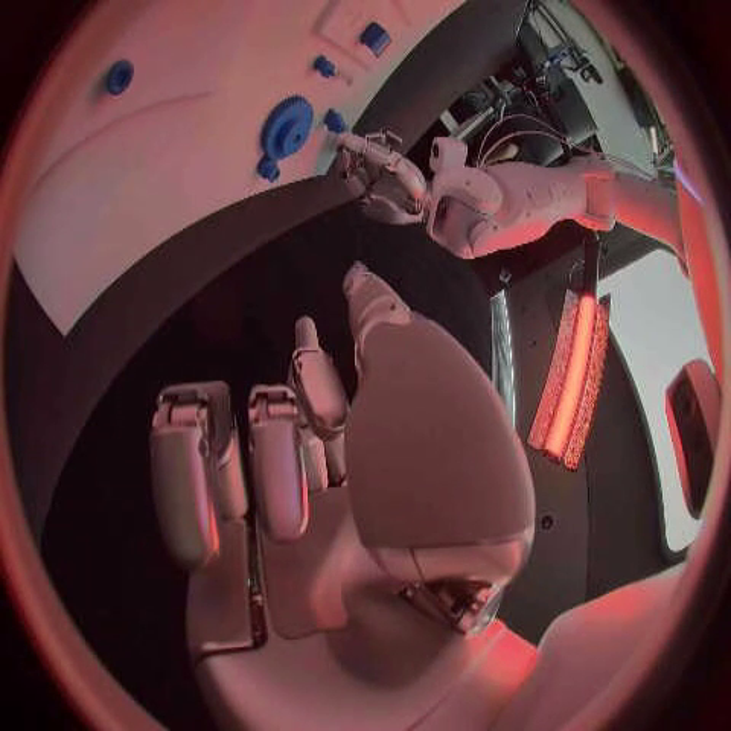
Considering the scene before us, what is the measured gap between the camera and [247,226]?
0.257 metres

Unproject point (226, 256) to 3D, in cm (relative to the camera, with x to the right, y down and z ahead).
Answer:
(-20.9, -13.6, 26.6)

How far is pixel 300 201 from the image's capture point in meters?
0.341

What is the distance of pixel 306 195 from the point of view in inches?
13.32

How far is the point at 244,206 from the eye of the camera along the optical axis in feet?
0.704

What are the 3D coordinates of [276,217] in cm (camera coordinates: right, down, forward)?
(-14.8, -21.1, 31.3)

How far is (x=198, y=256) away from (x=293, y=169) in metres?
0.158

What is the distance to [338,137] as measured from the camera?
24.0cm

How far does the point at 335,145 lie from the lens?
0.827 feet

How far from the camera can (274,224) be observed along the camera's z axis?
0.331 meters

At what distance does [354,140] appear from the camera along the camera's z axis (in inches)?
9.29

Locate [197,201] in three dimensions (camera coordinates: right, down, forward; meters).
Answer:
(-0.155, -0.125, 0.136)

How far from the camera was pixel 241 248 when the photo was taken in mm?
294
